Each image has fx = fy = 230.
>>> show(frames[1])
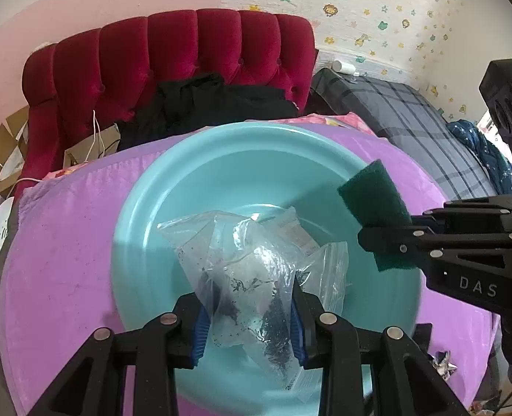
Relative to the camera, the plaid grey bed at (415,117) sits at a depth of 110.2 cm.
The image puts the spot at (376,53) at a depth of 110.3 cm.
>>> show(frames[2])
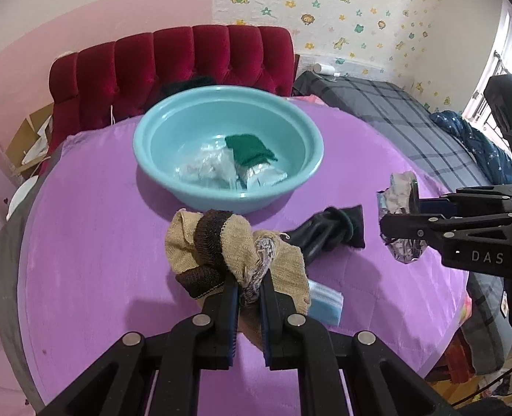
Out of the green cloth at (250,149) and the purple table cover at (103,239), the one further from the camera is the green cloth.
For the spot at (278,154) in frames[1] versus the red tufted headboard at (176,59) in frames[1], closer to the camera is the spot at (278,154) in frames[1].
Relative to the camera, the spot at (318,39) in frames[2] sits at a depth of 111.1 cm.
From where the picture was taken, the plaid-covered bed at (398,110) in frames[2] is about 125.0 cm away.
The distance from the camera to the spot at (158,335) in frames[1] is 6.2 cm.
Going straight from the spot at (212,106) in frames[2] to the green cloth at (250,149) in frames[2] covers 12.8 cm.
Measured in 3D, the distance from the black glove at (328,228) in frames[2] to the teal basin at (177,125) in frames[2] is 29.3 cm.
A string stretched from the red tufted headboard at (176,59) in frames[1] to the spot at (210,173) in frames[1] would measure 71.0 cm.
